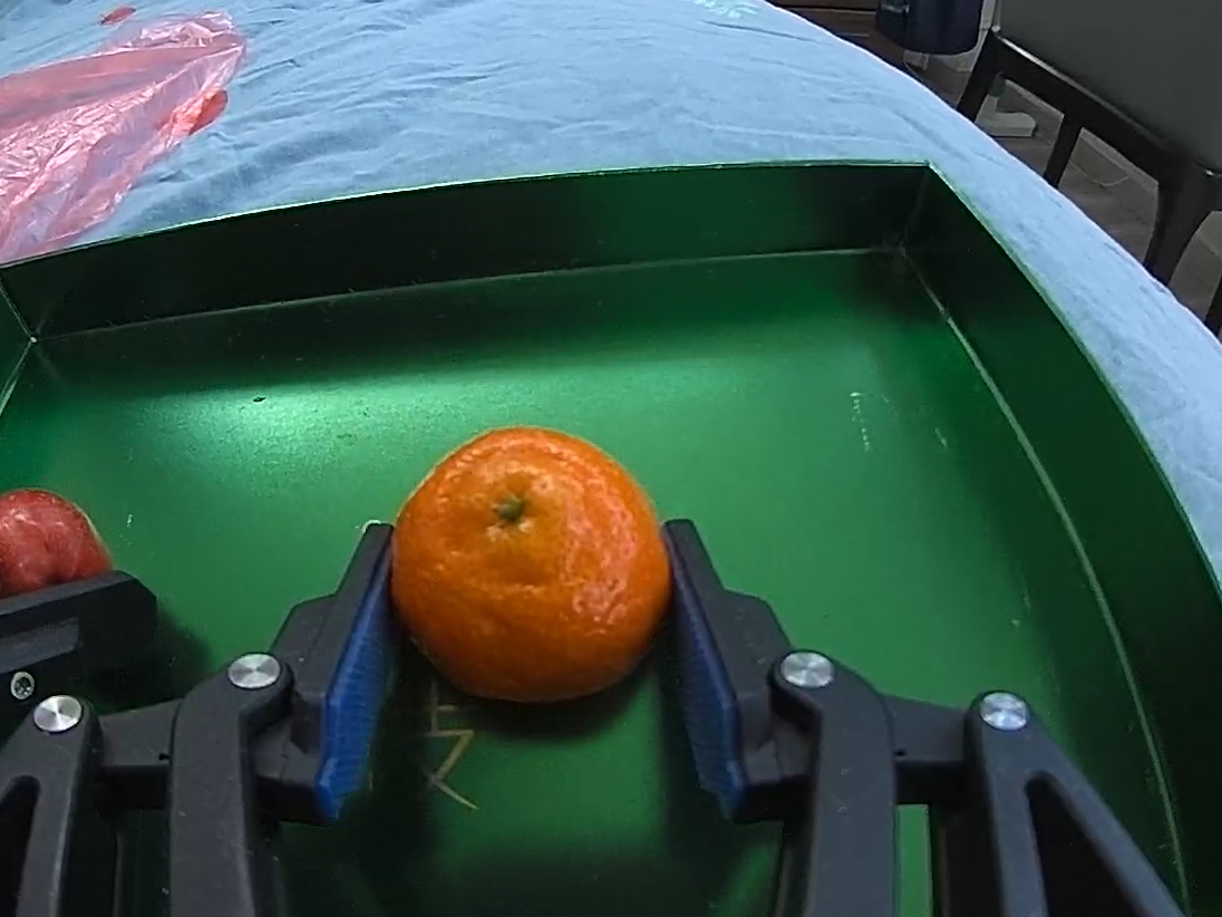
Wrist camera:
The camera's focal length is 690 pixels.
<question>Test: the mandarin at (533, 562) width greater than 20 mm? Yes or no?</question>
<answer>yes</answer>
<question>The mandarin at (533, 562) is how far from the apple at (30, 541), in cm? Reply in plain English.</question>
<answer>The actual distance between the apple at (30, 541) and the mandarin at (533, 562) is close to 9.8 cm.</answer>
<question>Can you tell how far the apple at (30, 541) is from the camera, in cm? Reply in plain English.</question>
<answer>Seen from the camera, the apple at (30, 541) lies at a depth of 10.4 cm.</answer>
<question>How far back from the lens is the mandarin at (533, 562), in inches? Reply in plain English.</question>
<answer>From the lens, the mandarin at (533, 562) is about 3.6 in away.</answer>
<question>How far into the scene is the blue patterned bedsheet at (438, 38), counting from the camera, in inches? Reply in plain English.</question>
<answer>The blue patterned bedsheet at (438, 38) is at a depth of 13.9 in.</answer>
